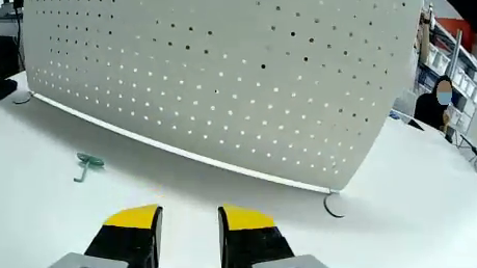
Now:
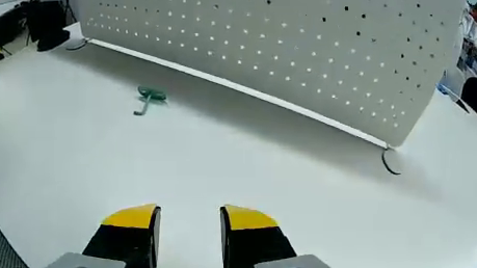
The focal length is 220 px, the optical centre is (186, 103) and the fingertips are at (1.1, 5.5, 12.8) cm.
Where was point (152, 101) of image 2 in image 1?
[91, 166]
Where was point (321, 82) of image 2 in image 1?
[261, 129]
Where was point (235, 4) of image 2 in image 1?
[175, 55]
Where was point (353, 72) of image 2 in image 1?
[295, 116]
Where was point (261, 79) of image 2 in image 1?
[198, 130]
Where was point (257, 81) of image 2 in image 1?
[195, 132]
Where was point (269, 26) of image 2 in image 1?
[208, 76]
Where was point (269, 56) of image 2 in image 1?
[206, 107]
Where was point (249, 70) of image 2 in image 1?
[186, 121]
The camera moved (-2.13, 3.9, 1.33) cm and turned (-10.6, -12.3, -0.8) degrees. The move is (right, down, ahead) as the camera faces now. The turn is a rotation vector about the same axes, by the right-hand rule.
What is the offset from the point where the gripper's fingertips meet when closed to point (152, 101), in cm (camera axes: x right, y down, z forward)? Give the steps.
Match in image 1: (91, 166)
Lens distortion: too large to triangulate
Depth by eye ≈ 32.4 cm
Right of the camera = (x − centre x) × depth / focal length = (152 − 186) × 32.4 / 220 = -5.0 cm
Down from the camera = (y − centre y) × depth / focal length = (101 − 103) × 32.4 / 220 = -0.3 cm
From the fingertips = (right, down, depth) − fingertips = (-5.0, -0.3, 32.4) − (1.1, 5.5, 12.8) = (-6.1, -5.8, 19.6) cm
Would closing now pinch that exact spot? no
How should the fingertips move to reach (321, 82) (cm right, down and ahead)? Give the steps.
Match in image 1: (261, 129)
Lens distortion: too large to triangulate
Depth by eye ≈ 27.7 cm
Right of the camera ≈ 19.7 cm
Down from the camera ≈ -3.0 cm
From the fingertips = (right, down, depth) − fingertips = (19.7, -3.0, 27.7) − (1.1, 5.5, 12.8) = (18.6, -8.5, 14.9) cm
Would closing now pinch that exact spot? no
